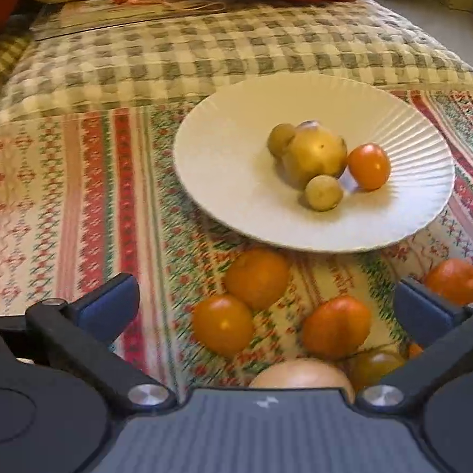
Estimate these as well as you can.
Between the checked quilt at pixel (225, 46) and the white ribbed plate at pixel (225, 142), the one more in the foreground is the white ribbed plate.
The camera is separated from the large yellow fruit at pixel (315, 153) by 29.0 cm.
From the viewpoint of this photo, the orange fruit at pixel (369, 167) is 29.0 cm away.
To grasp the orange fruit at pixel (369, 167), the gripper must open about 3.1 cm.
